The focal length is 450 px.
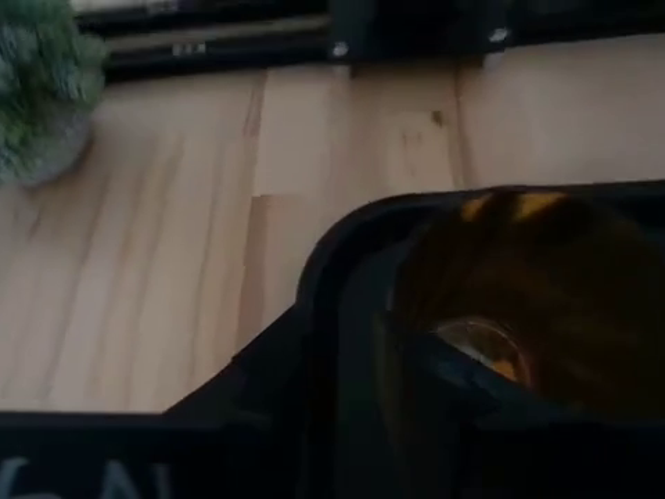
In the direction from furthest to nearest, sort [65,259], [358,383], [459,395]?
1. [65,259]
2. [358,383]
3. [459,395]

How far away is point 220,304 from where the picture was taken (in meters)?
0.241

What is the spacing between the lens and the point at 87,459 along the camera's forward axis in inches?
1.29

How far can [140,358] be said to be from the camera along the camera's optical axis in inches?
9.24

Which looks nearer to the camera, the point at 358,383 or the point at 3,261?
the point at 358,383

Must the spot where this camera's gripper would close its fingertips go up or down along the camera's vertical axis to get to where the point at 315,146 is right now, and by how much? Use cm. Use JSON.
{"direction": "up", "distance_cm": 8.2}

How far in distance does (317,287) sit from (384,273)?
34 millimetres

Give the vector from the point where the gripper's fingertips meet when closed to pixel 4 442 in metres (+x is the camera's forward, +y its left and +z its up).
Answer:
(-0.078, 0.029, 0.006)

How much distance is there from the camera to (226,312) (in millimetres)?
239

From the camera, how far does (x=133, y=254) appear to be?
10.24 inches

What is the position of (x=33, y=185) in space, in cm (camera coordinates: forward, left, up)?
(27.9, 19.4, 4.2)

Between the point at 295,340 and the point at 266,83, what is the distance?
0.811 feet

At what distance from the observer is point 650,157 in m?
0.234

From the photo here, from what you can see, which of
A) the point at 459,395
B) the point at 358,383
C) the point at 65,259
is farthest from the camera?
the point at 65,259

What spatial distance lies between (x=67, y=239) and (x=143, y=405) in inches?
4.73

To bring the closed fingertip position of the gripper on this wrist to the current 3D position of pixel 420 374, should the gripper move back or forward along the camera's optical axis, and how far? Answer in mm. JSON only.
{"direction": "back", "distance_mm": 30}

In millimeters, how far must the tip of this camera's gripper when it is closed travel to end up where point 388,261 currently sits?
120

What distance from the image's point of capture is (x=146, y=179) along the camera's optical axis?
0.280m

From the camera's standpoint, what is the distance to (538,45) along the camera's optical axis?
27.1 centimetres

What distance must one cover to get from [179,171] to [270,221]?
7.3 centimetres

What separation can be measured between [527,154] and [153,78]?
24.8cm

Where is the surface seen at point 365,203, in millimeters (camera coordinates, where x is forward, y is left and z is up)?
(250, -17, 26)

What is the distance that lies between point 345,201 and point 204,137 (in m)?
0.106

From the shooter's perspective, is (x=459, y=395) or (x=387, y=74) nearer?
(x=459, y=395)

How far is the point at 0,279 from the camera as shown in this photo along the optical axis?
265mm

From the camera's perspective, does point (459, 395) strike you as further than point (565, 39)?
No

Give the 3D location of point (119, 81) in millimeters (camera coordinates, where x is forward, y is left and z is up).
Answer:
(312, 152, 120)
